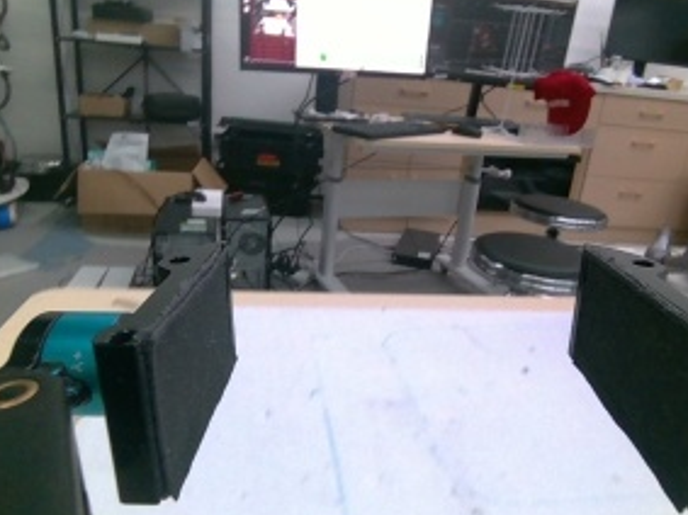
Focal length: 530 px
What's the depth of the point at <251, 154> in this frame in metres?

2.7

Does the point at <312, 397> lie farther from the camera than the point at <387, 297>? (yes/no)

no

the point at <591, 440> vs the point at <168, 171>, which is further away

point at <168, 171>

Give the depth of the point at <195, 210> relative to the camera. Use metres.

1.6

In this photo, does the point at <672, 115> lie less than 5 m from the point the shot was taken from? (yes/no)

yes

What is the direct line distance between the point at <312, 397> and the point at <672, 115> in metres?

3.1

